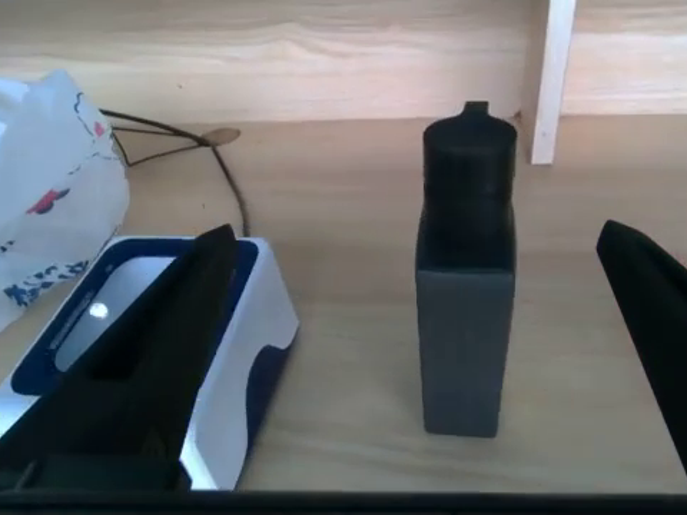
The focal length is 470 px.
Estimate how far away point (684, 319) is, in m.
0.087
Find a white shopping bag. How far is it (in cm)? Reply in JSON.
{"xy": [2, 215], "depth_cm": 25.1}
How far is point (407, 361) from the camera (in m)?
0.245
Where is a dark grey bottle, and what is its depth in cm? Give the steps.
Position in the image: (467, 301)
Endpoints: (415, 269), (514, 269)
Apparent size = 514 - 415 = 99 px
Actual size: about 3.1 cm
Distance from the camera = focal length * actual size / apparent size = 470 * 3.1 / 99 = 14.7 cm
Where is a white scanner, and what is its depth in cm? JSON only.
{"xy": [241, 361], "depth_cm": 19.5}
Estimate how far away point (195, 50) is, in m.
0.477
